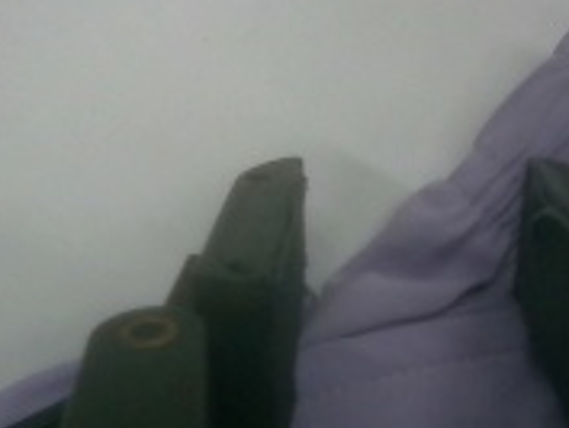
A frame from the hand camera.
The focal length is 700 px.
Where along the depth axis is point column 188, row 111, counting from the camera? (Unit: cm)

about 12.2 cm

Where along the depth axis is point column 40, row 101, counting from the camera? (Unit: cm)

about 12.4 cm

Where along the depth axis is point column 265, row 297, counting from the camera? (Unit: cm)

about 7.3 cm

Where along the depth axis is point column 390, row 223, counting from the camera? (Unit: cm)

about 9.7 cm

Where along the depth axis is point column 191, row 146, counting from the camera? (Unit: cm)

about 12.0 cm

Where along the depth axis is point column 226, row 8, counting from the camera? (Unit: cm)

about 12.6 cm

